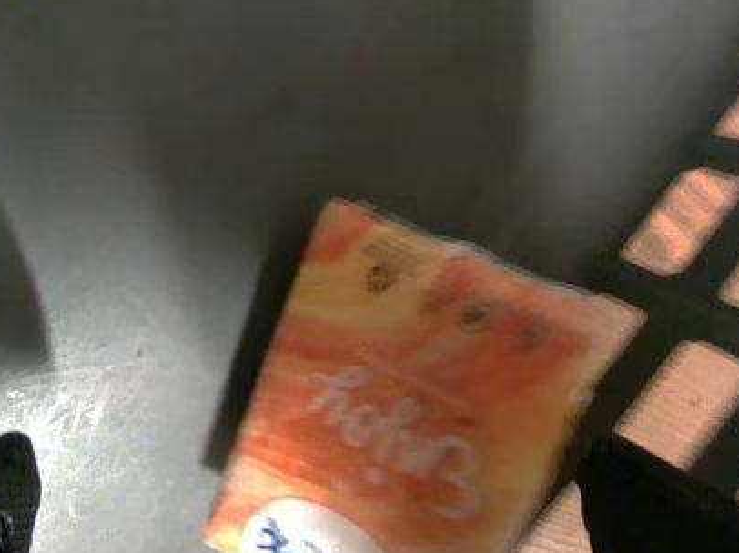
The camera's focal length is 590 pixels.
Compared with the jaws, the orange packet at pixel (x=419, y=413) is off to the right.
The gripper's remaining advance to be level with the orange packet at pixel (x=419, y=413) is 0.005 m.
